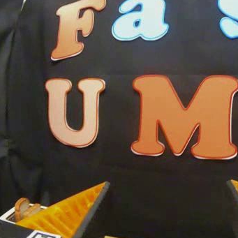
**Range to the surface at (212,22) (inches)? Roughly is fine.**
29 in.

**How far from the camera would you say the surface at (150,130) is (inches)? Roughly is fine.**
32 in.

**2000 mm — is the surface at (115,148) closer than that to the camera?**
Yes.

